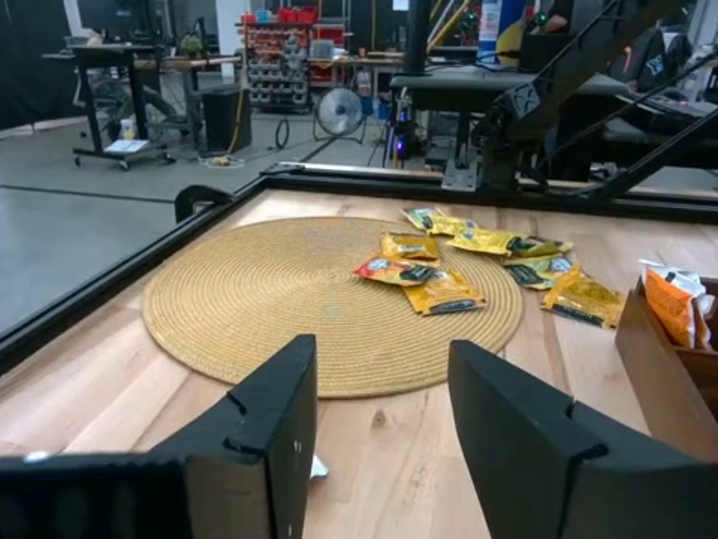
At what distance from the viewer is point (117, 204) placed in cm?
253.6

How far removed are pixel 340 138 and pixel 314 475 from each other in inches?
131.22

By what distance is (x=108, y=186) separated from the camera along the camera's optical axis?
108.55 inches

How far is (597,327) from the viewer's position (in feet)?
1.339

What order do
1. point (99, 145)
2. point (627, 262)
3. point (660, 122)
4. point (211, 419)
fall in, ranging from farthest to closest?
1. point (99, 145)
2. point (660, 122)
3. point (627, 262)
4. point (211, 419)

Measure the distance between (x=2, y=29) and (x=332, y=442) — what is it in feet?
14.568

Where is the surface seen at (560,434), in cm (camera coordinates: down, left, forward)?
(2.2, -2.7, 6.6)

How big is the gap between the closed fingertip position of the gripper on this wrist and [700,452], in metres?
0.220

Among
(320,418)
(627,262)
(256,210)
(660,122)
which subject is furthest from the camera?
(660,122)

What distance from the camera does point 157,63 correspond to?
3.072 meters

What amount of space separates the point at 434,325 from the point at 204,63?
334.6cm

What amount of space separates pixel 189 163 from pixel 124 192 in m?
0.535

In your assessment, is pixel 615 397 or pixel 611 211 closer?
pixel 615 397

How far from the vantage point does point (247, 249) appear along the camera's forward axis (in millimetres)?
522

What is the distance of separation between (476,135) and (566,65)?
0.155 m

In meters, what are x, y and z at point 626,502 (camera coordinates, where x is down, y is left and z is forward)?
(0.025, -0.028, 0.051)

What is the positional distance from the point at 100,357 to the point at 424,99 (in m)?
0.655

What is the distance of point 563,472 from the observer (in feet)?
0.204

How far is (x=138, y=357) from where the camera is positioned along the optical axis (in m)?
0.357

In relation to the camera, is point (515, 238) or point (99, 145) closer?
point (515, 238)

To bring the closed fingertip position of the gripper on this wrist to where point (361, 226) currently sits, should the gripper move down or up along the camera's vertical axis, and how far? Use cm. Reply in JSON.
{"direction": "up", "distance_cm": 7.1}

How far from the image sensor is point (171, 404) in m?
0.311

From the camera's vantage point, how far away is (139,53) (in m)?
2.957

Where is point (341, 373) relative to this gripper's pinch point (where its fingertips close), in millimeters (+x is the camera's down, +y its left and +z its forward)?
(55, 20, 239)

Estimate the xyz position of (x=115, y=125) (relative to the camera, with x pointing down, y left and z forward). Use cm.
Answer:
(-102.8, 173.2, 339.0)

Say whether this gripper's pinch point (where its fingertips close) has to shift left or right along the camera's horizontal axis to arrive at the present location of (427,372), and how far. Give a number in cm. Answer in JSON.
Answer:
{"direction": "right", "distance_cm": 4.2}

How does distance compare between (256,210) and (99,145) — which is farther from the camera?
(99,145)
